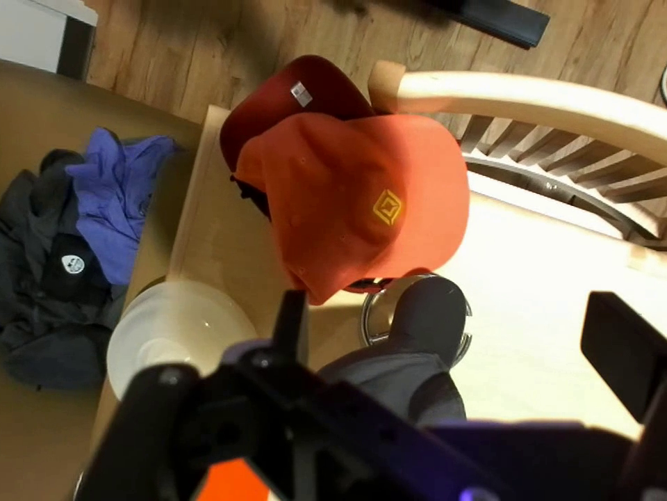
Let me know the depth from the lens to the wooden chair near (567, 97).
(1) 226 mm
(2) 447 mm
2
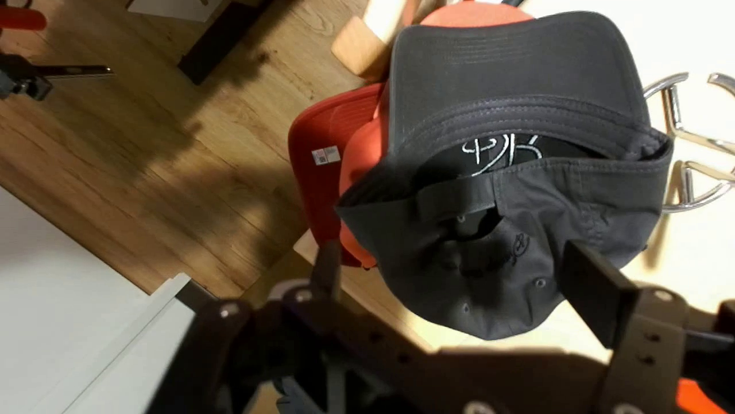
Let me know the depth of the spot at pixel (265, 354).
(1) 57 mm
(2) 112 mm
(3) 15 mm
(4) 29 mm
2
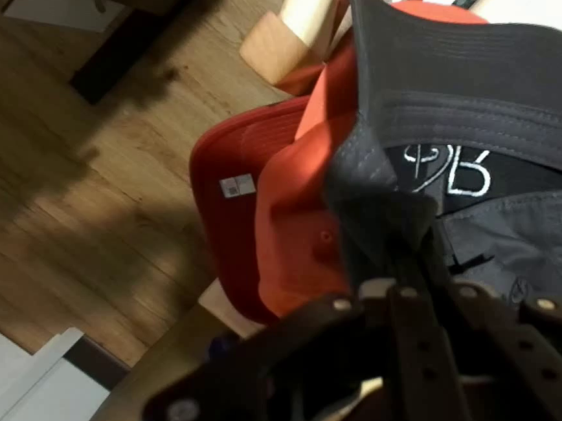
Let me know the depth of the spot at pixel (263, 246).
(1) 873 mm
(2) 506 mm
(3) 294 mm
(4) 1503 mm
3
